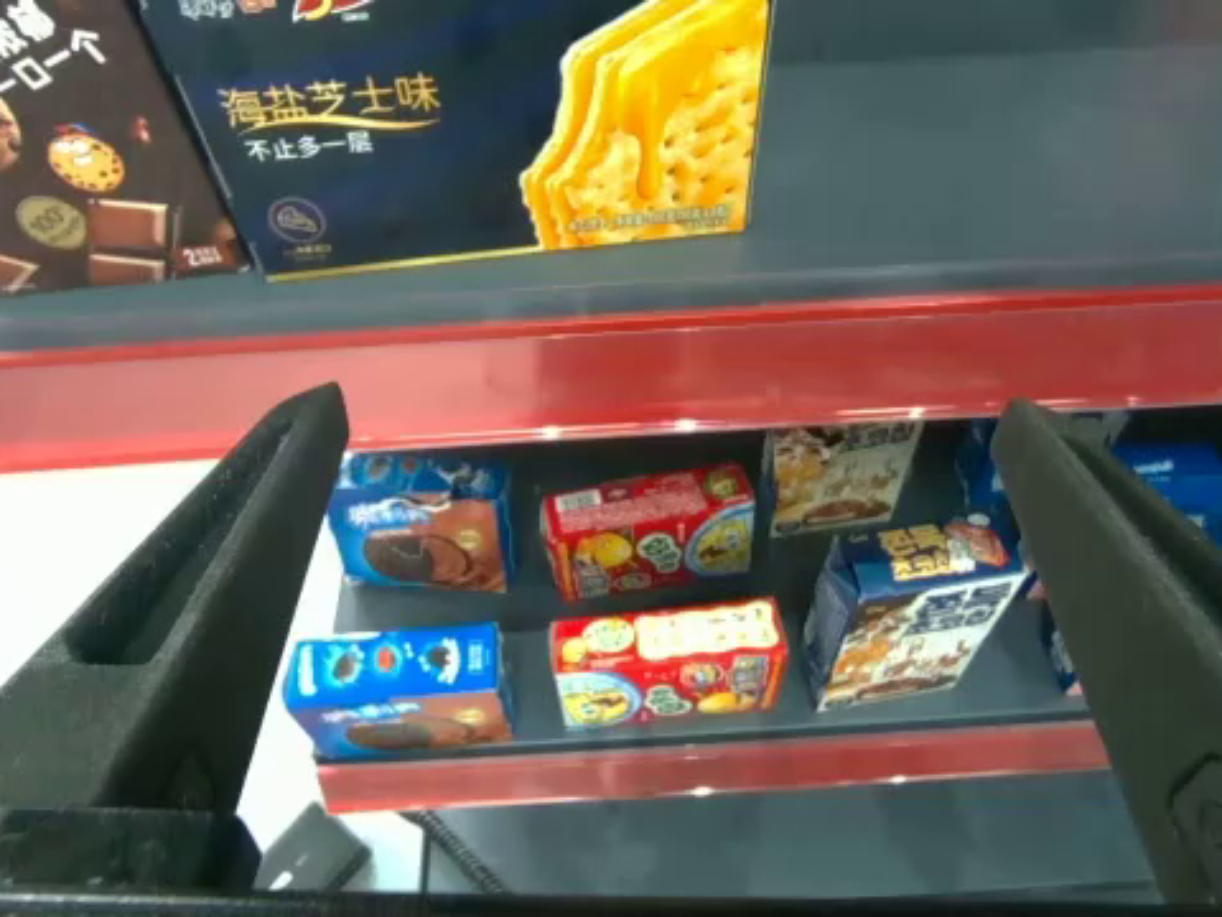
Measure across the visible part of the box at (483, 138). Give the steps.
Actual size ≈ 15.8 cm
Edges: (204, 138), (754, 138)
Apparent size = 754 - 204 = 550 px
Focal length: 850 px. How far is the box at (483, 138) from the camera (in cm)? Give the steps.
Distance = focal length * actual size / apparent size = 850 * 15.8 / 550 = 24.4 cm
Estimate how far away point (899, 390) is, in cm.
27.4
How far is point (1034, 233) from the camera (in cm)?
27.6
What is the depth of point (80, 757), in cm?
6.9
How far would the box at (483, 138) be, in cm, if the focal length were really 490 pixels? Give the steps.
Distance = focal length * actual size / apparent size = 490 * 15.8 / 550 = 14.1 cm
